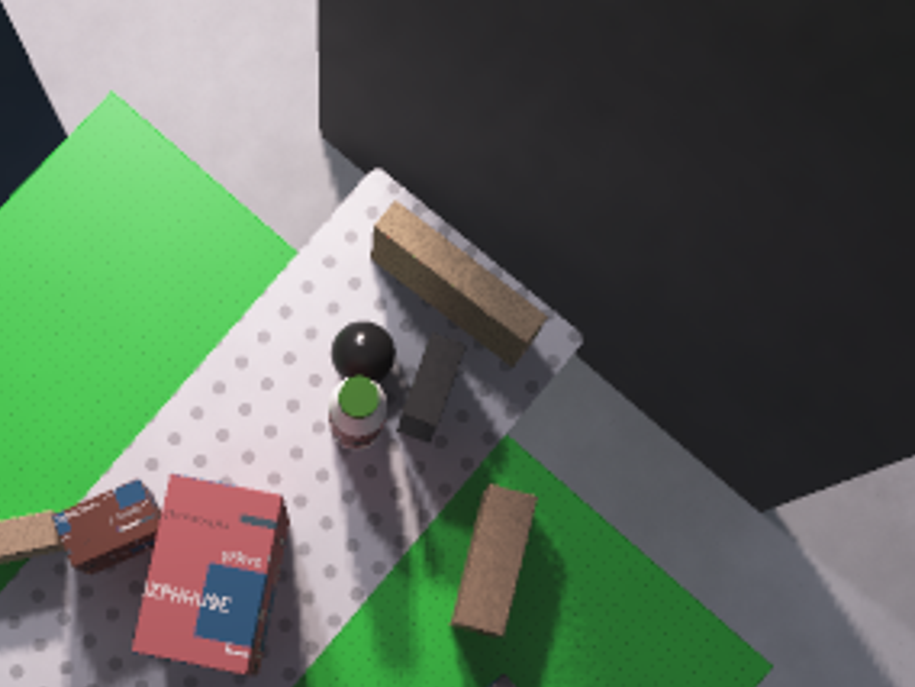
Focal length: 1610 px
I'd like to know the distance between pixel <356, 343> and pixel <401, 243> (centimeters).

9.0

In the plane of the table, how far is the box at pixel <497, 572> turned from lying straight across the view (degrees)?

76

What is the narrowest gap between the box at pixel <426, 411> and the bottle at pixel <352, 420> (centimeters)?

1.1

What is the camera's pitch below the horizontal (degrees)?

78

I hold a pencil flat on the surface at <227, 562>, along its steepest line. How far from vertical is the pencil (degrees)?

90

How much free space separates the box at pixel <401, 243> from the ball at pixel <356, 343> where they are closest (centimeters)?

4.5

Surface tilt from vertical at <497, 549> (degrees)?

90

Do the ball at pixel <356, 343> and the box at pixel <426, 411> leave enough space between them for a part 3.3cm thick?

No

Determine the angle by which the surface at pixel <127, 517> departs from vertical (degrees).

89

